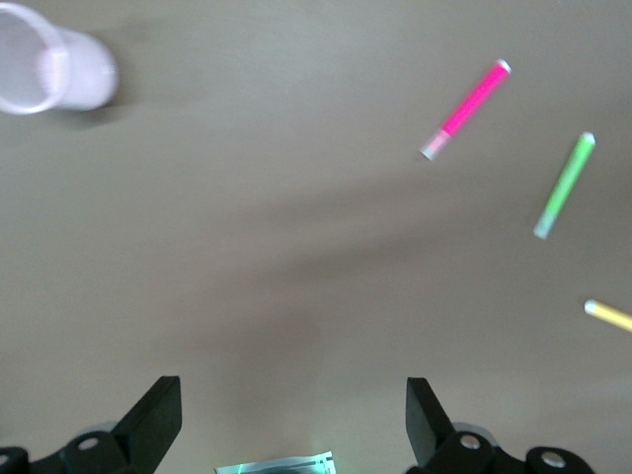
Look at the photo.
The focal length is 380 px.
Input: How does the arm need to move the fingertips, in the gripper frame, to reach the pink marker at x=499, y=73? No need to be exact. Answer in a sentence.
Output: Reaching the pink marker means the fingers travel 216 mm to the right, 230 mm up and 293 mm forward.
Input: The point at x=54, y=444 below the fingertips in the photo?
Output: Yes.
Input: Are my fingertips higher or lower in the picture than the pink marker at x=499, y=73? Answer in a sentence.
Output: The fingertips are lower in the picture.
